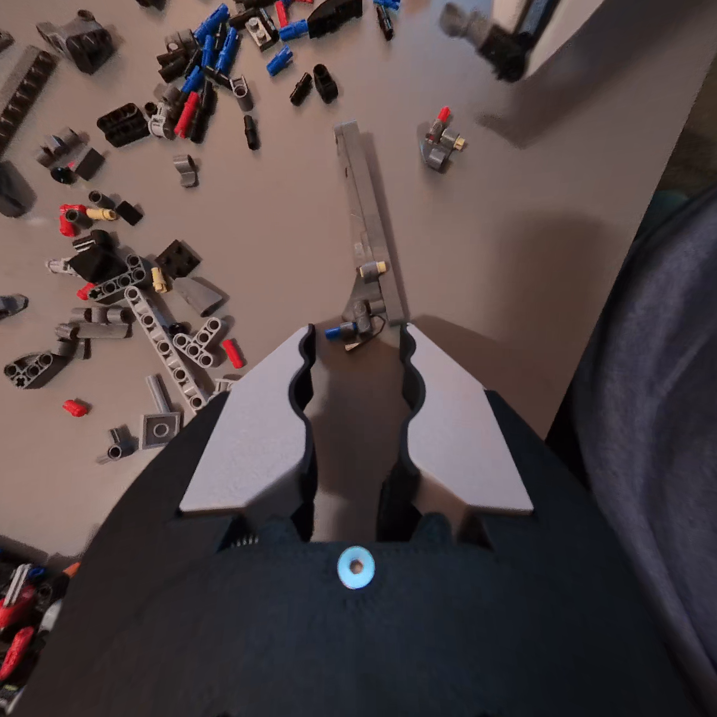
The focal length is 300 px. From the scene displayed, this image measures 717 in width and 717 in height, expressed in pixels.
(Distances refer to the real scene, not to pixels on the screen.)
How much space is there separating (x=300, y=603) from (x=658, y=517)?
0.687 ft

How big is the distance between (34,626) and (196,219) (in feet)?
0.661

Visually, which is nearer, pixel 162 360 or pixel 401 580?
pixel 401 580

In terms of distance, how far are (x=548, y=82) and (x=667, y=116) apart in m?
0.064

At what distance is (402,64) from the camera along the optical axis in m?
0.164

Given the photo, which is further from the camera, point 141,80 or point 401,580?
point 141,80

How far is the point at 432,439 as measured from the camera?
76 millimetres

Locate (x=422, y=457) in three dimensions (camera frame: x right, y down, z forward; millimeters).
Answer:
(15, 24, 72)

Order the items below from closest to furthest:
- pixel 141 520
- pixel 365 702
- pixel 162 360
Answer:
1. pixel 365 702
2. pixel 141 520
3. pixel 162 360

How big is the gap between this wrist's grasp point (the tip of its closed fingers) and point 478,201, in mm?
92

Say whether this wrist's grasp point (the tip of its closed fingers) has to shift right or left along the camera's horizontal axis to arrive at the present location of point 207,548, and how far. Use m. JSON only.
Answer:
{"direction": "left", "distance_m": 0.028}

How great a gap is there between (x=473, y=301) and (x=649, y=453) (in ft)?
0.421

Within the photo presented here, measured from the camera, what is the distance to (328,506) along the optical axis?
5.85 inches

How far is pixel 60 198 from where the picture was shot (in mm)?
162

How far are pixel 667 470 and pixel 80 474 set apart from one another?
0.300 m

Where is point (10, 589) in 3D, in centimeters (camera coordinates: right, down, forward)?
(-14.5, 9.6, 12.5)

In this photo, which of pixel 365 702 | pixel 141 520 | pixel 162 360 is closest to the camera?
pixel 365 702

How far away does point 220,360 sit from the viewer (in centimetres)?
15.5

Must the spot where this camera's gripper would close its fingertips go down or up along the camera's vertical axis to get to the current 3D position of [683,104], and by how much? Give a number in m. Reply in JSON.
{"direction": "up", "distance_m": 0.118}

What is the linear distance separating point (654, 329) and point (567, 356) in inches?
2.43

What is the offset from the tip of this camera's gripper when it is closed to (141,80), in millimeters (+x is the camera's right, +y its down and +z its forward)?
(-120, -138, 15)

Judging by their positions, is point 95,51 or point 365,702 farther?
point 95,51

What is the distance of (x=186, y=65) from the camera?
164 mm

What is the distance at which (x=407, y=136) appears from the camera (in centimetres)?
16.1

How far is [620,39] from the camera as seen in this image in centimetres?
16.1

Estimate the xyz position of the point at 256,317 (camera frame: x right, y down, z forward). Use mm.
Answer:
(-53, -21, 156)

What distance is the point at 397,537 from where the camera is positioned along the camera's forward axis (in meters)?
0.147
